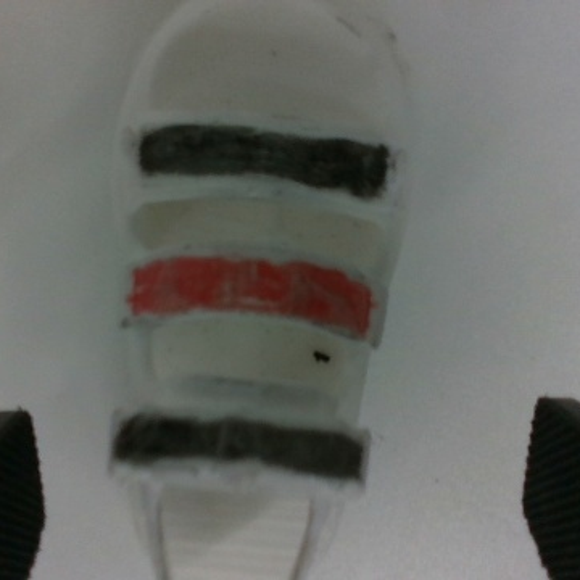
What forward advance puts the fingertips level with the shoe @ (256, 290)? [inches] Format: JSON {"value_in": 0.3}
